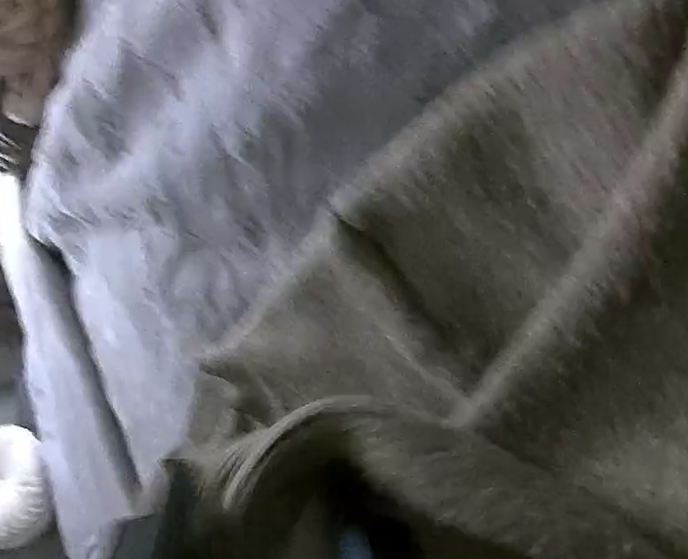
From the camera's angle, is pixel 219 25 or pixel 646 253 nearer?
pixel 646 253

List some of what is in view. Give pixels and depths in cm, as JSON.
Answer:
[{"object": "garment", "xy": [666, 267], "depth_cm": 6.9}, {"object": "round white cushion", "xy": [0, 496], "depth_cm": 120.8}]

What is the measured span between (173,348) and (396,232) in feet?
0.583

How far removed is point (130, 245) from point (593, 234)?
0.249m

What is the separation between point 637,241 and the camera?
2.81 inches

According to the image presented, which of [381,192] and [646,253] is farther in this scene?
[381,192]

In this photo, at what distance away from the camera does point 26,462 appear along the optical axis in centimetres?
127.5

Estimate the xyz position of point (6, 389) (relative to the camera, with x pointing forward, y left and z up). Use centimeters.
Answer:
(161.7, 118.3, -37.1)

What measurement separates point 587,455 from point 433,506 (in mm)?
30

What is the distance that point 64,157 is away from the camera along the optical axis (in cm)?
29.4

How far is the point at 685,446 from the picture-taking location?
7.0 cm

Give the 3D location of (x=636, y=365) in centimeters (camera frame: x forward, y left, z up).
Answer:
(7.6, -4.7, -1.2)

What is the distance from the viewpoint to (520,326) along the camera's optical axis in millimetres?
96

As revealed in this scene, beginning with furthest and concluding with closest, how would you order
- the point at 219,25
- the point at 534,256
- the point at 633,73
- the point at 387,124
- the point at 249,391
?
the point at 249,391 → the point at 219,25 → the point at 387,124 → the point at 534,256 → the point at 633,73

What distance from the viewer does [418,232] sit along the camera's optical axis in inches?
4.40

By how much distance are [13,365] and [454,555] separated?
7.623 ft

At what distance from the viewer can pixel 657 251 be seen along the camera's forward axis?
0.069m

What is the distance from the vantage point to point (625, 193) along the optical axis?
0.072 metres
